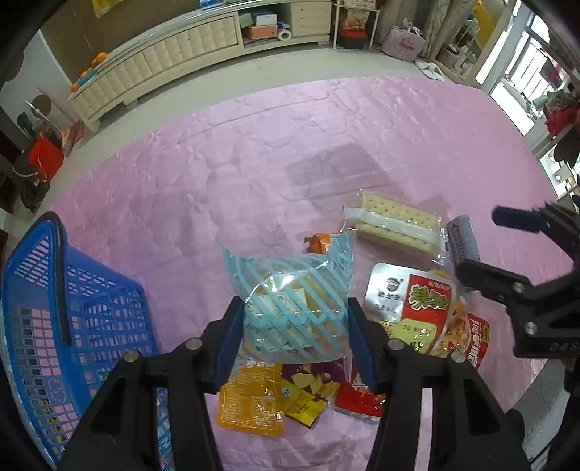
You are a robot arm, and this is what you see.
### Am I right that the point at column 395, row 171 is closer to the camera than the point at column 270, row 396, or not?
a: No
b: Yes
a

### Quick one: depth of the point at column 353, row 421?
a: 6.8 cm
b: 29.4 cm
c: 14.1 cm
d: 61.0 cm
c

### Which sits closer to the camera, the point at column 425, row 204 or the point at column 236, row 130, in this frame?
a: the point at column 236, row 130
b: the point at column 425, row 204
b

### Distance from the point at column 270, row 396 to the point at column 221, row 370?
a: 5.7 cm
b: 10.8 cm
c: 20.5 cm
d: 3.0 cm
b

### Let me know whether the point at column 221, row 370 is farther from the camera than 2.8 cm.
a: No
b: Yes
b

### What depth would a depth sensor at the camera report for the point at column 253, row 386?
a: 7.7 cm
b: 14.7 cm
b

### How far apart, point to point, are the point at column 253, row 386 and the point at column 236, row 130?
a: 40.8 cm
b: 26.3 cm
b

